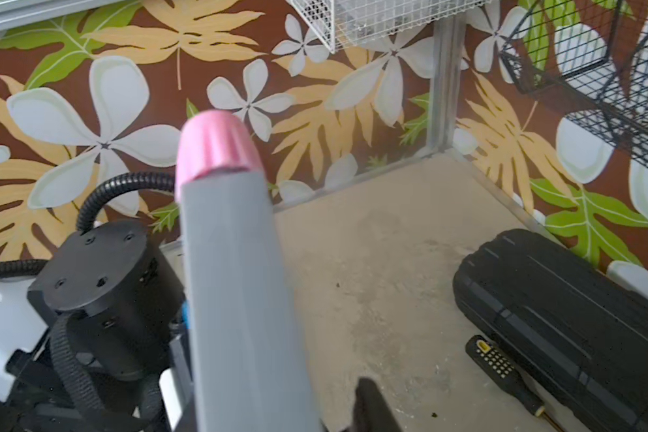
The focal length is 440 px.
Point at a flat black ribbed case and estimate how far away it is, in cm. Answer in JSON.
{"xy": [587, 348], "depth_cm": 46.2}
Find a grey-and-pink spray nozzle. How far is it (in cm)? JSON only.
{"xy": [233, 307], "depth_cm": 6.6}
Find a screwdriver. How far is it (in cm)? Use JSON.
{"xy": [539, 410], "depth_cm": 47.3}
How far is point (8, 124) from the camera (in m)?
0.614
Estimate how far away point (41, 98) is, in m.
0.611
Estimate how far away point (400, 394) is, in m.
0.521
